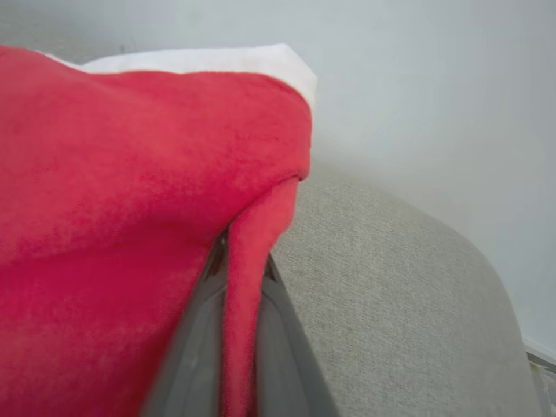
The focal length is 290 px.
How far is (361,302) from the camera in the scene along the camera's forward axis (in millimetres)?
177

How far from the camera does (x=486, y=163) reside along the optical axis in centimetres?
37.4

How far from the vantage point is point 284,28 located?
1.022 feet

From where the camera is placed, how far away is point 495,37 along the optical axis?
286 mm

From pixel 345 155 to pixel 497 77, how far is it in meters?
0.172

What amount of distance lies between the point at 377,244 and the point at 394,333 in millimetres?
65

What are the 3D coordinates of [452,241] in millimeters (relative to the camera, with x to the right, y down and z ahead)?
(164, 31, 280)

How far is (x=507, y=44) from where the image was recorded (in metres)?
0.288

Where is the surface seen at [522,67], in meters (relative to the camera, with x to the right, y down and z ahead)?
(0.239, -0.138, 0.298)

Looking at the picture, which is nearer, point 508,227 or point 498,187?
point 498,187

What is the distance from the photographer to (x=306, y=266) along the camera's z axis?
6.83 inches

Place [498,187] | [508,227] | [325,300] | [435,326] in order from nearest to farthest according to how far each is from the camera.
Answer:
1. [325,300]
2. [435,326]
3. [498,187]
4. [508,227]

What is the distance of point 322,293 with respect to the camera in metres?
0.167

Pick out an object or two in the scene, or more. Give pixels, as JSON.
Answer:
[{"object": "red garment", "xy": [242, 277]}]

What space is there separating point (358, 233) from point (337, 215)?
20 mm

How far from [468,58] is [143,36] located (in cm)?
35.7

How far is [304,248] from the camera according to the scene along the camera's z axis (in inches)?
7.13

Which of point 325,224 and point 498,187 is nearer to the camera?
point 325,224
